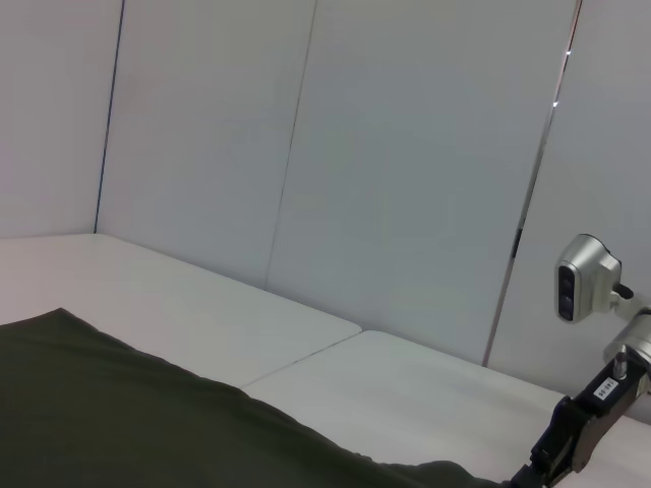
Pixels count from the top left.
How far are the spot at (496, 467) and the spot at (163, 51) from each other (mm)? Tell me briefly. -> Just about 800 millimetres.
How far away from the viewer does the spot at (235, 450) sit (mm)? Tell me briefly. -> 495 millimetres or so.
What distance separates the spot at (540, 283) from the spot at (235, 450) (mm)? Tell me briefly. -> About 478 millimetres, straight-line.
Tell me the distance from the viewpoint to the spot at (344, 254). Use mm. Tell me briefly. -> I'd say 918 millimetres.
